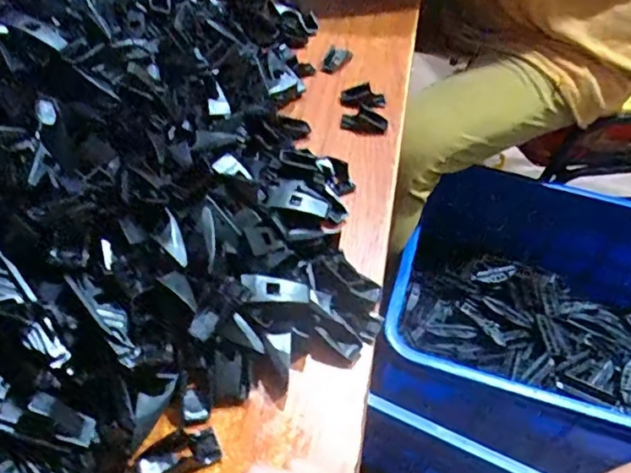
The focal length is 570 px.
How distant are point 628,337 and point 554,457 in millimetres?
308

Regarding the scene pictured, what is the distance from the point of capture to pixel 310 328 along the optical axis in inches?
13.30

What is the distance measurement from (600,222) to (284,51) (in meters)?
0.66

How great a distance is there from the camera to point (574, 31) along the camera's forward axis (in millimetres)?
767

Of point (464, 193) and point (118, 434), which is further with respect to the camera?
point (464, 193)

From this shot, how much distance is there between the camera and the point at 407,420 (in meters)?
0.63

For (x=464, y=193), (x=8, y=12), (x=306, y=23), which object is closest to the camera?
(x=8, y=12)

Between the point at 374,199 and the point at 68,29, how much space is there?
0.818 feet

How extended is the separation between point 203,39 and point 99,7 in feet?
0.29

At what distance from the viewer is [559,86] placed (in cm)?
79.3

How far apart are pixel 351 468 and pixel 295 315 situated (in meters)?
0.09

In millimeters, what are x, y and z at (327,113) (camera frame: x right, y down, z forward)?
(11, -110, 513)

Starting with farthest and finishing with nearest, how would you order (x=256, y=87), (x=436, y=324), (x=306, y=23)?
1. (x=436, y=324)
2. (x=306, y=23)
3. (x=256, y=87)

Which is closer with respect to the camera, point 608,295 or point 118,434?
point 118,434

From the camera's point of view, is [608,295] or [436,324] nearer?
[436,324]

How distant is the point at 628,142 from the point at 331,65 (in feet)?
2.28

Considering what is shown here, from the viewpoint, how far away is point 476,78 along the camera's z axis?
0.79 m

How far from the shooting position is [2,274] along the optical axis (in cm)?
29.7

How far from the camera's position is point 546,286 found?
0.87 metres

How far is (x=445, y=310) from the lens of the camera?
0.84 meters

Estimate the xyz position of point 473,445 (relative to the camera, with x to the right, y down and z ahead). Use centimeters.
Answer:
(17.0, 22.5, 61.5)

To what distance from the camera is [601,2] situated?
0.79 metres

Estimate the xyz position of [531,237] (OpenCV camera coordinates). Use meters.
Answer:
(0.373, 0.002, 0.986)
